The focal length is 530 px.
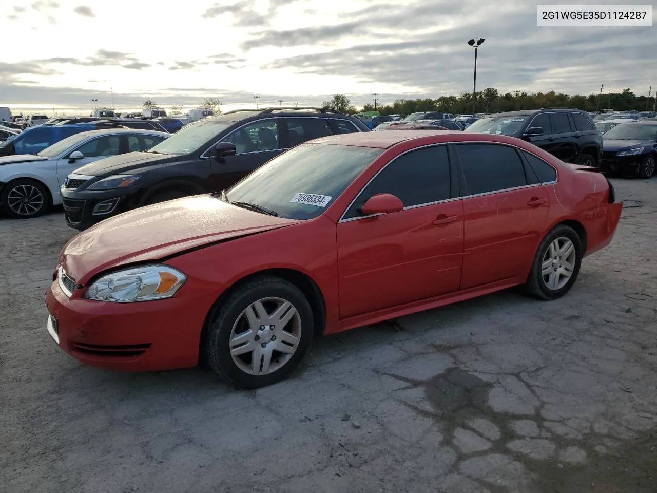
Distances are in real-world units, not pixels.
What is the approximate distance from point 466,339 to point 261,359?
5.62 ft

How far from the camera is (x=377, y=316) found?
385cm

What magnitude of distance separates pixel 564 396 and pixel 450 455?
3.34 feet

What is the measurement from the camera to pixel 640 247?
6863 millimetres

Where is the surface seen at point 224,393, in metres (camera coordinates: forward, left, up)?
(3.34, 0.66, -0.93)

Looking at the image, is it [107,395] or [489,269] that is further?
[489,269]

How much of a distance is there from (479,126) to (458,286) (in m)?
8.54

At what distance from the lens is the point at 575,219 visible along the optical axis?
4898 mm

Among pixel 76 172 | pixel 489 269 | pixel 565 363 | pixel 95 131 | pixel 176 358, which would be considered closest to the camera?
pixel 176 358

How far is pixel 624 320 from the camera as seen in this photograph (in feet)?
14.7

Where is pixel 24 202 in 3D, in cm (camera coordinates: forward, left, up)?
(948, 549, 79)

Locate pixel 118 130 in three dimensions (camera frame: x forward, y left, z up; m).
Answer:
(10.21, 4.07, 2.25)

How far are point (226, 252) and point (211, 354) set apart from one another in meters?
0.62

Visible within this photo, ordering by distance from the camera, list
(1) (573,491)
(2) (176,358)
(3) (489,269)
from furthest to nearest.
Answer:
(3) (489,269) > (2) (176,358) > (1) (573,491)

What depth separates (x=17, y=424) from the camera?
301 cm

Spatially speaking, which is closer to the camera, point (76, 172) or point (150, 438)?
point (150, 438)

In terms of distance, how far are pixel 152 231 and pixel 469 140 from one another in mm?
2656

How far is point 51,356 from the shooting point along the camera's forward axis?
3.86 m

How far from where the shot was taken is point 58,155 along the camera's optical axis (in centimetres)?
975

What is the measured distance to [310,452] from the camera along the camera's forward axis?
9.04ft

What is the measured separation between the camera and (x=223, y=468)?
8.65 feet

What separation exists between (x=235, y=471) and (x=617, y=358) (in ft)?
9.27

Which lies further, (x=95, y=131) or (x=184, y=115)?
(x=184, y=115)
